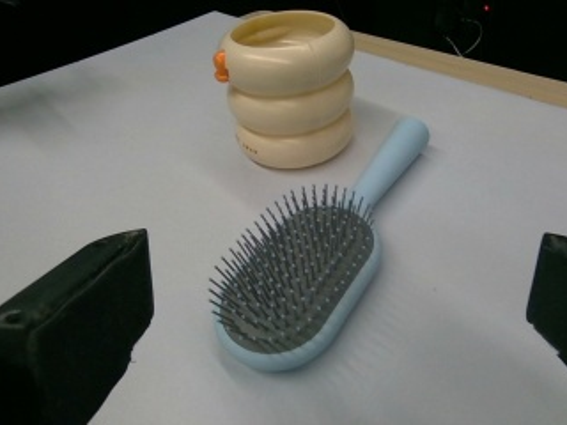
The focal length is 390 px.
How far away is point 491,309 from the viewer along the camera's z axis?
0.205 meters

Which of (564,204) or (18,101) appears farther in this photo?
(18,101)

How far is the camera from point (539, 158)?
11.49 inches

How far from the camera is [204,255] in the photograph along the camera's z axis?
265 millimetres

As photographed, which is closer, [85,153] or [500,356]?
[500,356]

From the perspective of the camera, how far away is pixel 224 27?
0.596m

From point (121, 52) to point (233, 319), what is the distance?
0.517 meters

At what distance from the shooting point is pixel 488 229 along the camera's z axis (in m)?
0.247

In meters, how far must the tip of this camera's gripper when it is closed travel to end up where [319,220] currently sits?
0.132

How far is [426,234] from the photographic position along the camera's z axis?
0.251 m

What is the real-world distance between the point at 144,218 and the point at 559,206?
30.0 centimetres

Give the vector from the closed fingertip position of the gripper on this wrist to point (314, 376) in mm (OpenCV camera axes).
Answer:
(2, 76, 82)

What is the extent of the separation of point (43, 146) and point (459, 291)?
41.1 centimetres

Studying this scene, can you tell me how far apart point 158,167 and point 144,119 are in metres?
0.099

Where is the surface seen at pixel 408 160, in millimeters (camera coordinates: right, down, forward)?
(95, -40, 289)

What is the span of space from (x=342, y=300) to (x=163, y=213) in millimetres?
166

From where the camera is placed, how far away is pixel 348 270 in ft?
0.700

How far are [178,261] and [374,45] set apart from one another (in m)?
0.406

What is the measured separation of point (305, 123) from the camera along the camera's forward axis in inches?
11.13

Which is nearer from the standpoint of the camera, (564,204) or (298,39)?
(564,204)

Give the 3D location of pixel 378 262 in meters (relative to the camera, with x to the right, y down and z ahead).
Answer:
(0.057, 0.030, 0.228)

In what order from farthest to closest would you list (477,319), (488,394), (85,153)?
(85,153), (477,319), (488,394)

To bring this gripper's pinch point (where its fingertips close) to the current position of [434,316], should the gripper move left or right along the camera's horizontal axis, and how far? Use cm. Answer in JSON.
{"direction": "right", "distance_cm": 6.9}

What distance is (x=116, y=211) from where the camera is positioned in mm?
313

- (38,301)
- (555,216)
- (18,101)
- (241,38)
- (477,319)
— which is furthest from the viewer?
(18,101)

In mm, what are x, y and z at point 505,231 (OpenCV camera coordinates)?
(145, 12, 244)

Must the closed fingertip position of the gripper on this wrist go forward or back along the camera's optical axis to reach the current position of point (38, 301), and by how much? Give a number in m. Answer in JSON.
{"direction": "back", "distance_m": 0.052}
